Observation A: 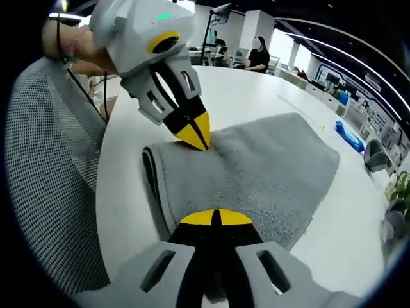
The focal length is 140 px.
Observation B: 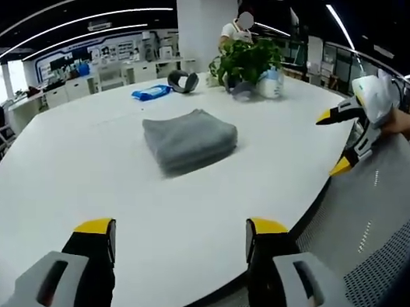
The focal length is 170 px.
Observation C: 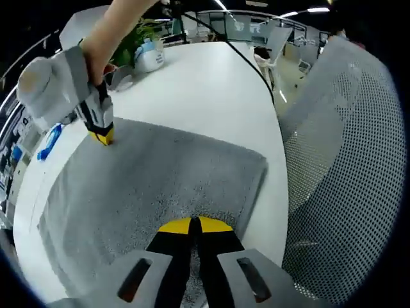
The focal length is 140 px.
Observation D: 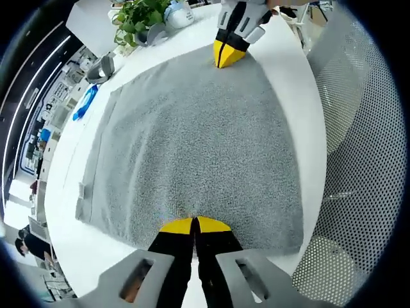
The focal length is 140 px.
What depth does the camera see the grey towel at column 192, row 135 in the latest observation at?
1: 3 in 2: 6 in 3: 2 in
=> 2
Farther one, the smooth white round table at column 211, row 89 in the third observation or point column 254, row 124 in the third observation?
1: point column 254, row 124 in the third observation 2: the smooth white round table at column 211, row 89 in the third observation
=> 2
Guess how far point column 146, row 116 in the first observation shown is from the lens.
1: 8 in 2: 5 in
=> 2
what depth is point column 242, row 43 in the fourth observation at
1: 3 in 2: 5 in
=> 2
